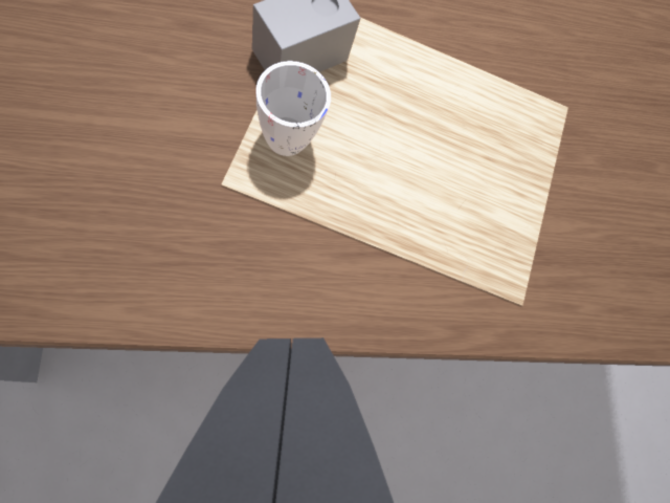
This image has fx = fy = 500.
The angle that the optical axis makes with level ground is 71°.
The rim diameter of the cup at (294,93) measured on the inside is 4.9 cm.
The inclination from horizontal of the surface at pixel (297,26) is 0°.
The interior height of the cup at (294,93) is 6.1 cm.
